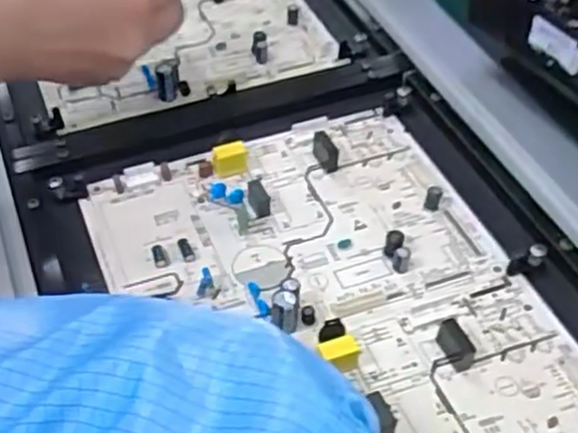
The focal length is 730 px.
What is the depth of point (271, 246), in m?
0.393
